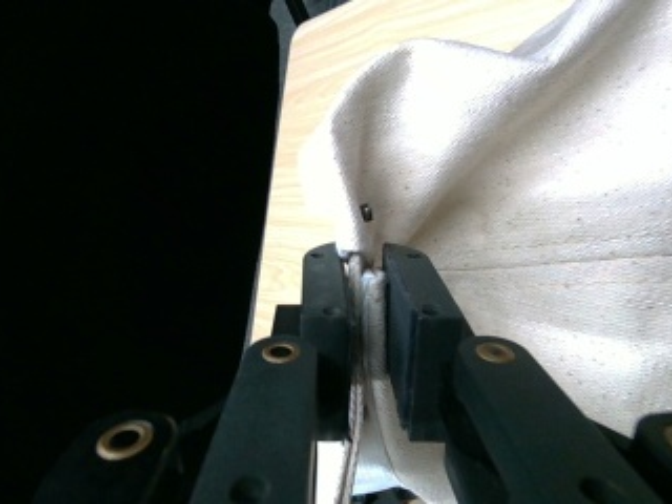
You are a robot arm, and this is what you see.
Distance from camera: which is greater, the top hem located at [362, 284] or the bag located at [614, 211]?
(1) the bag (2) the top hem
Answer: (1)
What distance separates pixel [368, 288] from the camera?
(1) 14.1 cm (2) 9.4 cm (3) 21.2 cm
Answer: (2)
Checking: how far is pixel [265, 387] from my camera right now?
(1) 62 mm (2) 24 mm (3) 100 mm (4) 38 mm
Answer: (1)
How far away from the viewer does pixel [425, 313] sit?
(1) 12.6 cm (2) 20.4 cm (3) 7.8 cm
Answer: (3)
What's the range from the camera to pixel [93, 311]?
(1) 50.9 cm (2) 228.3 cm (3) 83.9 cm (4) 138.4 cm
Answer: (3)
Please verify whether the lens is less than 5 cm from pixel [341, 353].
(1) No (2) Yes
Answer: (1)
